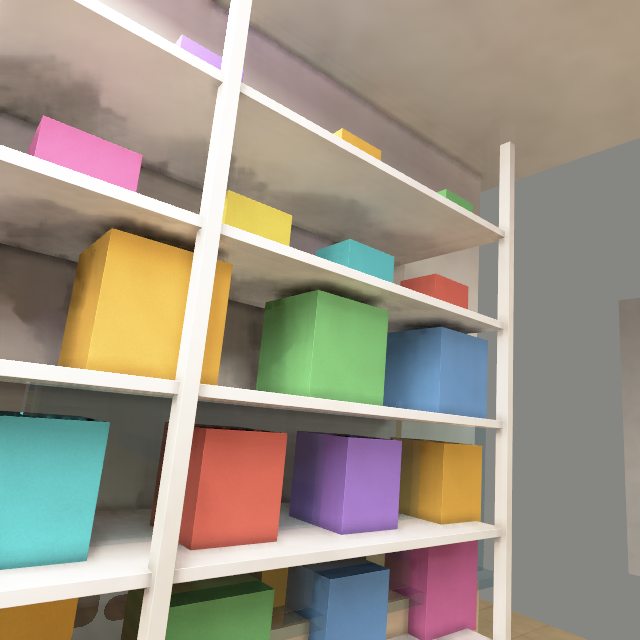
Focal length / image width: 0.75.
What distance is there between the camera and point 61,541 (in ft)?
3.35

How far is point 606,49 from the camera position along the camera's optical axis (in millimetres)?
2229

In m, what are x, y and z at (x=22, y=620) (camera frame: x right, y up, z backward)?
(-0.608, -0.614, -0.990)

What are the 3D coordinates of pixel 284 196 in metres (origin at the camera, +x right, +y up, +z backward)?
(-0.137, 0.476, -1.868)

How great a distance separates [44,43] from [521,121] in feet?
8.17

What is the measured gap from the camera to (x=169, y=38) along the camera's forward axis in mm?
2004

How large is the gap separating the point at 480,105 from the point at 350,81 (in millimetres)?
739

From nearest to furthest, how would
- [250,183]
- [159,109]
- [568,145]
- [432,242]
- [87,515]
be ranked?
[87,515] < [159,109] < [250,183] < [432,242] < [568,145]

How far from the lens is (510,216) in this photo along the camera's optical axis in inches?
81.84

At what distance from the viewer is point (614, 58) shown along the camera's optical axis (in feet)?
7.47

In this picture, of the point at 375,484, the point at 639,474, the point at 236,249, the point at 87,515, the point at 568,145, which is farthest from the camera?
the point at 639,474

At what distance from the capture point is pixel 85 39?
1143mm

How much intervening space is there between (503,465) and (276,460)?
98.9cm

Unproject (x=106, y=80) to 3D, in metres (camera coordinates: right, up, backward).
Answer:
(-0.566, 0.634, -1.283)

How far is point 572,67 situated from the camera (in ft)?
7.72

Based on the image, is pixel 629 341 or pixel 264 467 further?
pixel 629 341

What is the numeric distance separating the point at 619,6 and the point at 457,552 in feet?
7.61

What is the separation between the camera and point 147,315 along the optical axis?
115.5 centimetres

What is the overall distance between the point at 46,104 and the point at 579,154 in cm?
297.3

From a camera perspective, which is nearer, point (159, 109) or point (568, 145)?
point (159, 109)

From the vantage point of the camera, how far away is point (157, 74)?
1.24 metres

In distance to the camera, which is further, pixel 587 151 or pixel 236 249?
pixel 587 151

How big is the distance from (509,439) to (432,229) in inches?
35.66
